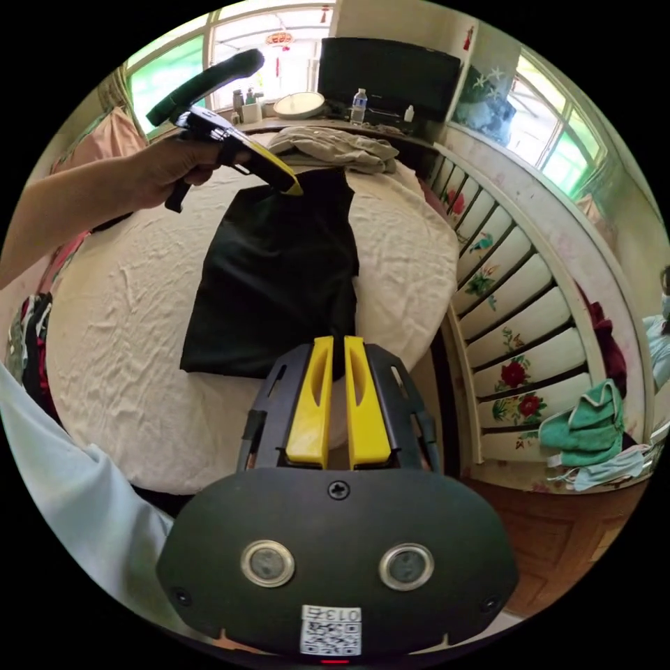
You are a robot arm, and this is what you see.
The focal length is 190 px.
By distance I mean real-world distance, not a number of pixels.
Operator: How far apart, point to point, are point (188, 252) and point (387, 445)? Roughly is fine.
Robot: Looks like 0.39 meters.
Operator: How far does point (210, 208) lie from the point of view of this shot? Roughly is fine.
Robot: Depth: 0.31 meters.
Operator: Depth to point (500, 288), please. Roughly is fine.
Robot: Estimated at 0.57 meters.
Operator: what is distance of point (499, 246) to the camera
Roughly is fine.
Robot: Close to 0.54 meters.
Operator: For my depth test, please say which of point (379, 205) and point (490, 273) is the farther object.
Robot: Point (490, 273) is the farther one.
